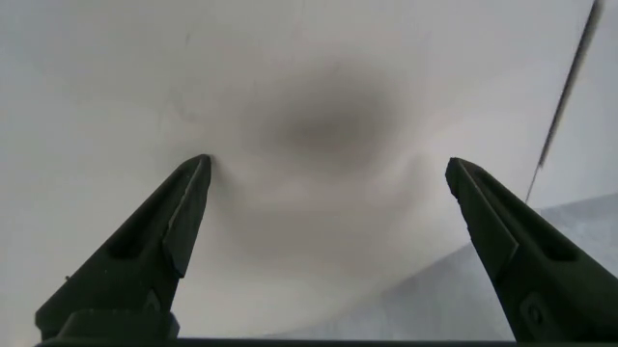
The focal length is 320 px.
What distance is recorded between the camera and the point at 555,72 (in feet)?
0.579

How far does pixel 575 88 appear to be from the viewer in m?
0.193

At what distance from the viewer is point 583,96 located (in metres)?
0.202

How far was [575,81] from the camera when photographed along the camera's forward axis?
0.187 meters

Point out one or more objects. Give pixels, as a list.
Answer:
- door (319, 78)

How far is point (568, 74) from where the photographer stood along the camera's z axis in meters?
0.179

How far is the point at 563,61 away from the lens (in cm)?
16.8

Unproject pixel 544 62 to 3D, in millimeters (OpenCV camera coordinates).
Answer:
(126, -60, 166)

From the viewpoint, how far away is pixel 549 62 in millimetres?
167

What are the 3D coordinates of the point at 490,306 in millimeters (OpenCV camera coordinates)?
(330, 241, 569)

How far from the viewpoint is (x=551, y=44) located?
156 mm
